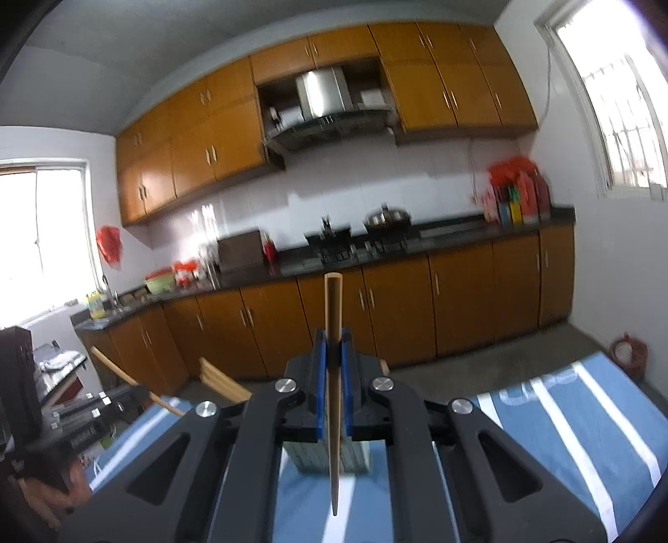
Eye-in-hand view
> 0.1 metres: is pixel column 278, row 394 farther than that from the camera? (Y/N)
N.
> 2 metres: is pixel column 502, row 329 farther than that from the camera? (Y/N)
N.
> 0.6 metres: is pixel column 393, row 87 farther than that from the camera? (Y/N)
Y.
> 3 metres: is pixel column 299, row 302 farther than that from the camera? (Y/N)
N.
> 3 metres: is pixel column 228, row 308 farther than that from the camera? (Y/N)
N.
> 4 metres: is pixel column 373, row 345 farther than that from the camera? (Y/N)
N.
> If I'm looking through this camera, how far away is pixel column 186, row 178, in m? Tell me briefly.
1.62 metres, roughly.
